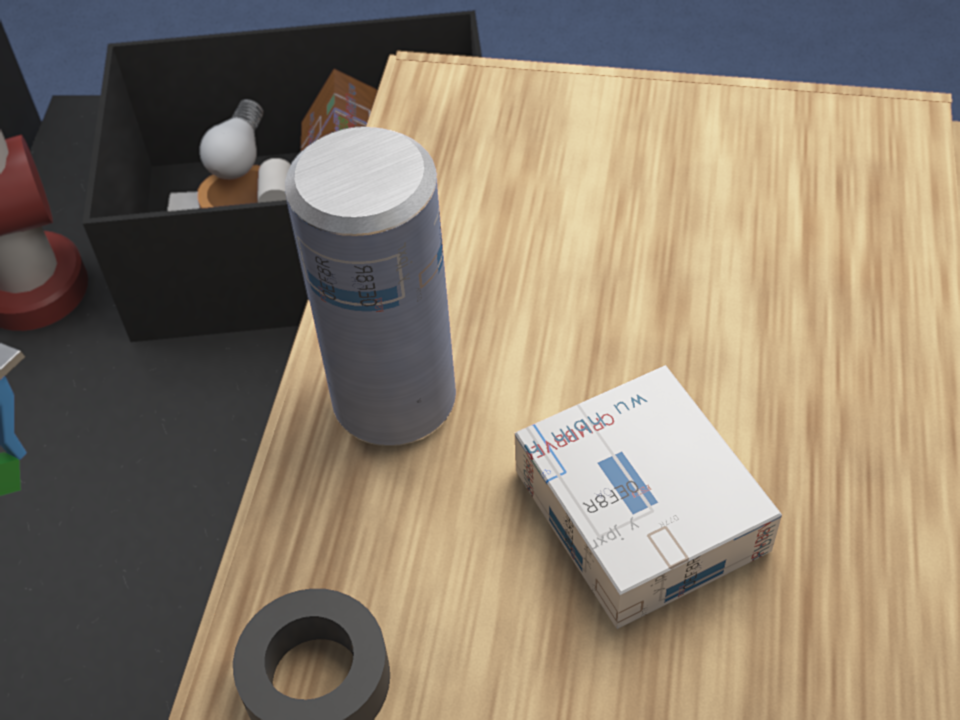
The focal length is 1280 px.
<question>Depth reading at the box at (644, 495)? Reply in plain English.</question>
<answer>From the viewpoint of this photo, the box at (644, 495) is 48.0 cm away.</answer>
<question>What is the depth value of pixel (242, 315)? Reply in plain English.</question>
<answer>The z-distance from the camera to pixel (242, 315) is 126.8 cm.</answer>
<question>Please report the distance between the lens and the can at (376, 281). Reply in plain English.</question>
<answer>Along the camera's viewing axis, the can at (376, 281) is 44.8 cm out.</answer>
<question>What's the z-distance of the bulb at (232, 143) from the camera? Reply in plain English.</question>
<answer>Relative to the camera, the bulb at (232, 143) sits at a depth of 125.1 cm.</answer>
